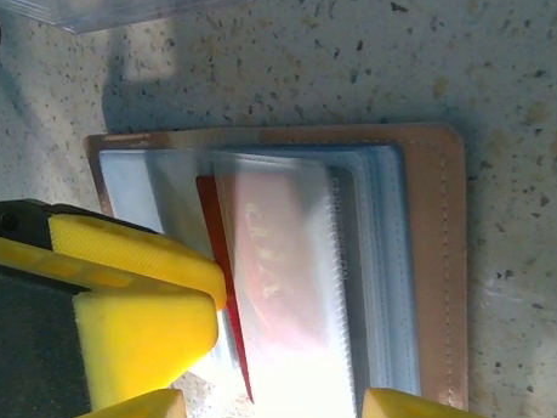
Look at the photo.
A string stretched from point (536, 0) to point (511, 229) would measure 4.5 cm.
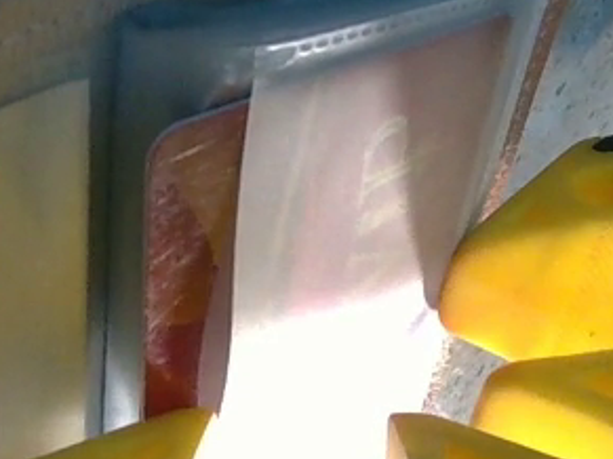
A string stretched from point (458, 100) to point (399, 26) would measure 1.9 cm.
